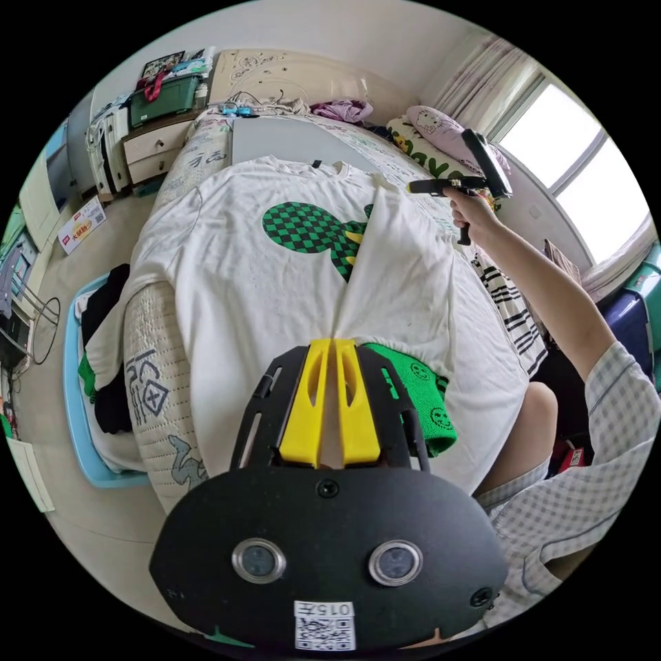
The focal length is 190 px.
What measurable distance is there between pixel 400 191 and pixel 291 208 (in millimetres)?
428

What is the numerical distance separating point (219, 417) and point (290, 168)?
67.1cm

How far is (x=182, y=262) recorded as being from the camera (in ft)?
0.86

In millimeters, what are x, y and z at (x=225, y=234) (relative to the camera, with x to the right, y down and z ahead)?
(-205, -192, 301)

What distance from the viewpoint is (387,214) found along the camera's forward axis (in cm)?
48.1

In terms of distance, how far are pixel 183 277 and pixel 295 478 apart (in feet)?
1.12

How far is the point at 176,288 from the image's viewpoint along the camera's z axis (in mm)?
242

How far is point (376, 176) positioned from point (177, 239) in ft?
2.30

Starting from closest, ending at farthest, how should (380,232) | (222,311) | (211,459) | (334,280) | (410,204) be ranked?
(211,459) < (222,311) < (334,280) < (380,232) < (410,204)

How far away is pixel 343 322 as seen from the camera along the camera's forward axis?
0.935 feet

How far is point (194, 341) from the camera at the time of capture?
0.23m

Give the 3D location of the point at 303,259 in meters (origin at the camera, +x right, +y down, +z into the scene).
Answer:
(-0.052, -0.132, 0.317)

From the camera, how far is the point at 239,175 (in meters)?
0.38

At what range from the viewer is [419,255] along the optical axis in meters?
0.44

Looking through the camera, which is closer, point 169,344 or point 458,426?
point 169,344

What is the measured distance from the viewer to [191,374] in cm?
20.7

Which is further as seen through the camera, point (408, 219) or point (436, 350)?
point (408, 219)

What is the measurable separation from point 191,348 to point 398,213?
0.62m

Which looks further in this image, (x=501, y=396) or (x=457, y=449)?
(x=501, y=396)

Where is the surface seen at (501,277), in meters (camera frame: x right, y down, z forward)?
(0.638, -0.221, 0.547)

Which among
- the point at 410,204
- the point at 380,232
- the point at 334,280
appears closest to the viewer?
the point at 334,280

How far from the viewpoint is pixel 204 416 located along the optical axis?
0.626ft

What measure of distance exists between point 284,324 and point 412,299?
0.25 m
